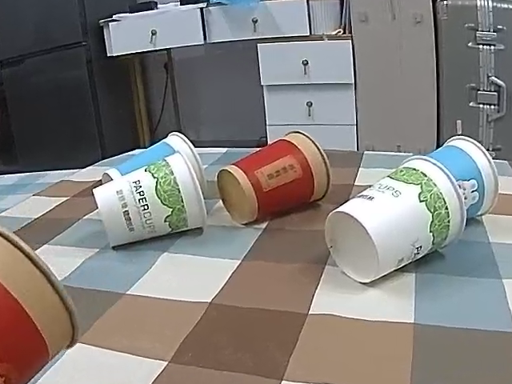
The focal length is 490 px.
(1) What's the end-to-end length of the red paper cup located at column 286, row 177?
Solution: about 4.0 inches
(2) What's the end-to-end length of the green-print white cup located at column 158, row 198?
Solution: about 3.4 inches
(3) Edge to edge, how wide is the red paper cup located at column 286, row 177?
Solution: about 2.3 inches
(4) check: width of the green-print white cup located at column 158, row 198 < 1 inch? Reply YES or NO.
Solution: NO
(5) Estimate how far from the lens the green-print white cup located at column 158, row 198 is.
Solution: about 15.7 inches
